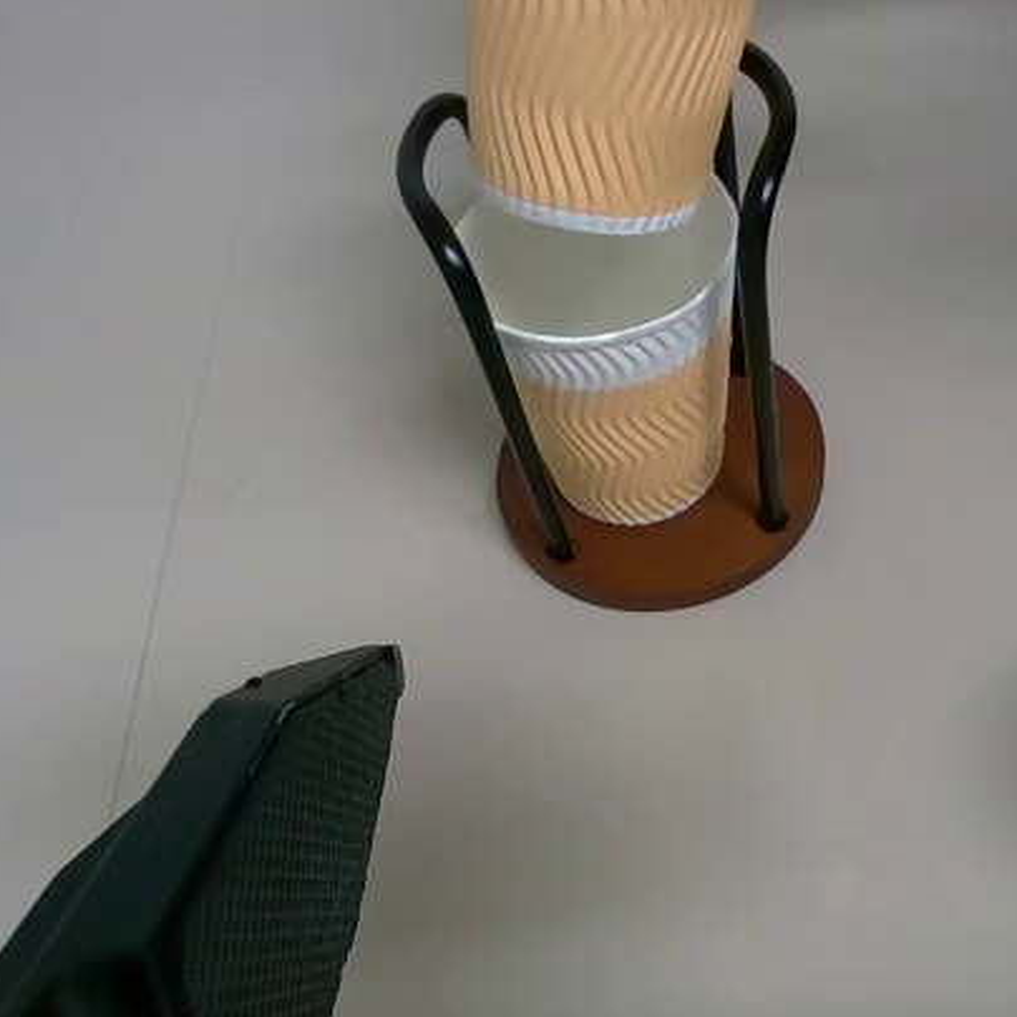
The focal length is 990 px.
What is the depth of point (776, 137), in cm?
20.4
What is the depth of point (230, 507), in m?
0.344
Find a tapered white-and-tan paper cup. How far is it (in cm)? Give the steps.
Location: (600, 94)
Edge pixels: (471, 114), (721, 114)
Apparent size = 721 − 471 = 250 px
Physical size ≈ 4.9 cm
Distance from the camera = focal length × physical size ÷ apparent size = 990 × 4.9 ÷ 250 = 19.4 cm
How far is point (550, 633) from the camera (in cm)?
30.2
